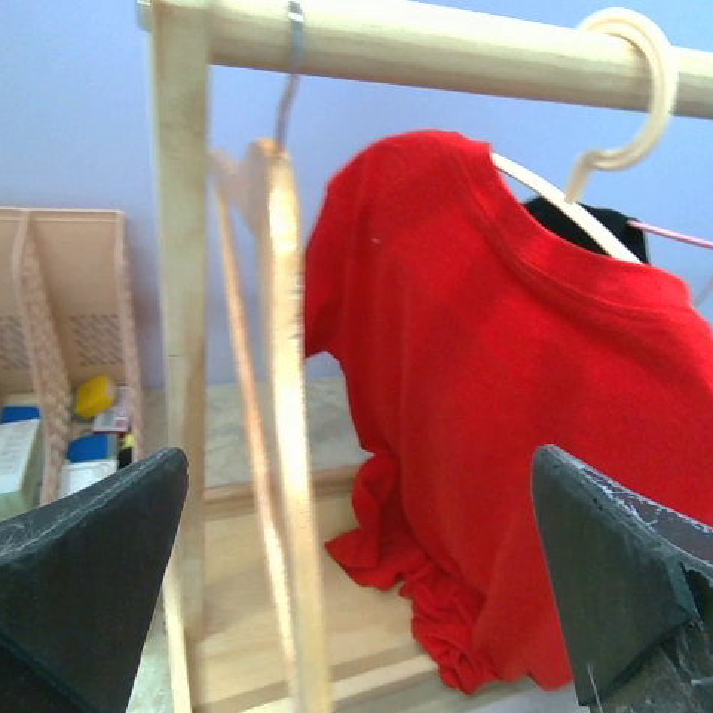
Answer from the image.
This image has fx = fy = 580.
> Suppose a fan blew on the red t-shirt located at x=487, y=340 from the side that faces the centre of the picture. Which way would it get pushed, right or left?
right
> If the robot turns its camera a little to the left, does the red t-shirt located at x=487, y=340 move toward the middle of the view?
no
